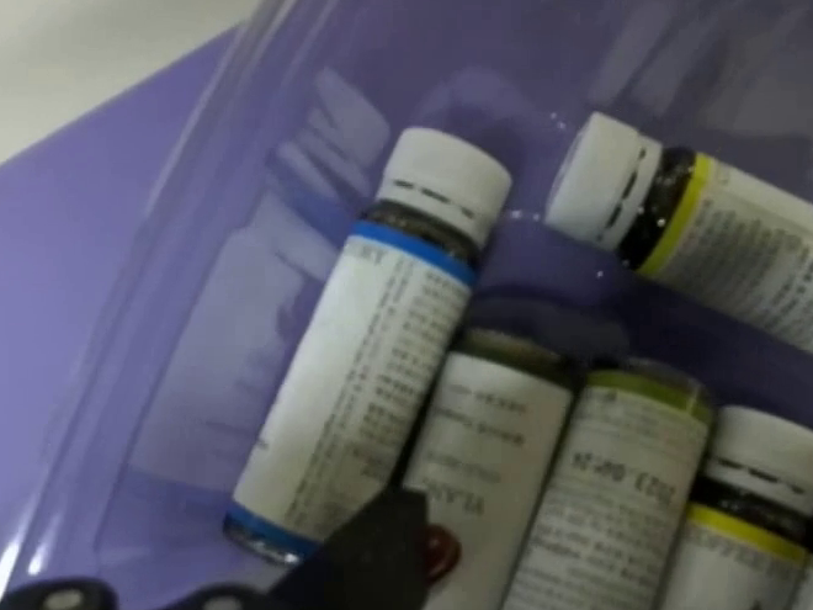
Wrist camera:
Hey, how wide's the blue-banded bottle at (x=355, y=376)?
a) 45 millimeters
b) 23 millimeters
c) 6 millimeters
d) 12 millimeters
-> b) 23 millimeters
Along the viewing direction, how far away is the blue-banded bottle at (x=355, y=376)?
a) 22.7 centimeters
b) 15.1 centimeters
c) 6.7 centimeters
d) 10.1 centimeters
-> b) 15.1 centimeters
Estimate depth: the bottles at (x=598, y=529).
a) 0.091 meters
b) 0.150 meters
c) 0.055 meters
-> b) 0.150 meters
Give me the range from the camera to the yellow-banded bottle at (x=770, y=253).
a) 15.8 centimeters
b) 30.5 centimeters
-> a) 15.8 centimeters
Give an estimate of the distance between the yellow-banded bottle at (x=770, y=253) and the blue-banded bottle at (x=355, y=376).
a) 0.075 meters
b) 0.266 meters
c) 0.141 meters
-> a) 0.075 meters
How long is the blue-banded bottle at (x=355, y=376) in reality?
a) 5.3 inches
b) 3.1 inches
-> b) 3.1 inches
